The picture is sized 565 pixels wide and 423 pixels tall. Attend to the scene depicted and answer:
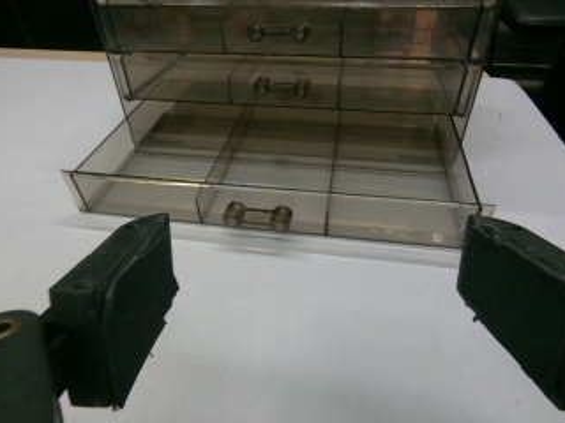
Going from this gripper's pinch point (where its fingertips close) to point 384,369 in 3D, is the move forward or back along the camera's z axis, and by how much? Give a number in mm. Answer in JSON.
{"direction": "forward", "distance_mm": 38}

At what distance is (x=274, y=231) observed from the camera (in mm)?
211

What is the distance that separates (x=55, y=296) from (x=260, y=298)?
0.123m

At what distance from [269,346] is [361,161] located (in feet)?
0.489

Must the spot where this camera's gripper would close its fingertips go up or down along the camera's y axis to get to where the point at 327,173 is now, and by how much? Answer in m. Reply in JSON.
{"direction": "up", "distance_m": 0.031}

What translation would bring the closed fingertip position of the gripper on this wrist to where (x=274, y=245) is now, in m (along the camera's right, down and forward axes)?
(-0.013, 0.012, 0.092)

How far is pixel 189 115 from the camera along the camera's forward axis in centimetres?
32.0

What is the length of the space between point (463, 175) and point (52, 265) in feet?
0.775

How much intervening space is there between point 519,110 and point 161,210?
1.001 feet

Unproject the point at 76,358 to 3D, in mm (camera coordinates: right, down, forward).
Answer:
(-35, 25, 64)

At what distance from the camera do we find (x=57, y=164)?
0.276 metres

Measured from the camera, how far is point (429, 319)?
168 mm

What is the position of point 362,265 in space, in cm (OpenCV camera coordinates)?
(4.0, 2.7, 19.3)

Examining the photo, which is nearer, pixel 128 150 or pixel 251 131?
pixel 128 150

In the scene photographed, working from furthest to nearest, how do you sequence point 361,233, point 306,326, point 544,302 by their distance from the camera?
point 361,233 → point 306,326 → point 544,302

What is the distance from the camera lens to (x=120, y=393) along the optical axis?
0.068 metres

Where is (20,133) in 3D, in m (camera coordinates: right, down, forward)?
(-0.219, -0.066, 0.317)

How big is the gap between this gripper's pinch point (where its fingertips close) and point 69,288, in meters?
0.067

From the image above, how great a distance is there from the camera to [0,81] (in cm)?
41.4

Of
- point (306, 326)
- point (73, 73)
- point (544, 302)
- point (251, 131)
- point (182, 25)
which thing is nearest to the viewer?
point (544, 302)

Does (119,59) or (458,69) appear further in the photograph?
(119,59)

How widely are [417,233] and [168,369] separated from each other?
13.2 centimetres

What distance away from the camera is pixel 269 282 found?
0.186 metres

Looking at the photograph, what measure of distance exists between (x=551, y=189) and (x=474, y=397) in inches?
6.30

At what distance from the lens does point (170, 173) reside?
0.849ft

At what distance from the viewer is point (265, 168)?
260 mm
